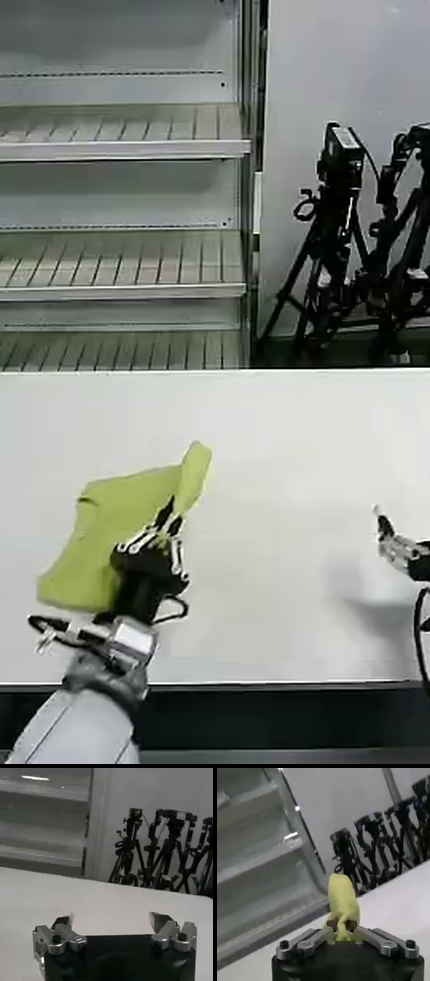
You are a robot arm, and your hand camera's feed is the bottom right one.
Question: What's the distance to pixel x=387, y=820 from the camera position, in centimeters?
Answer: 154.8cm or so.

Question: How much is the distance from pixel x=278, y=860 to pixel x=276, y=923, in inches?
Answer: About 20.4in apart.

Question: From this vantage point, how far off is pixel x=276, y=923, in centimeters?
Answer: That's 104.0cm.

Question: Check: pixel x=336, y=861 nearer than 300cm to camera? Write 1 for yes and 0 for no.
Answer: 1

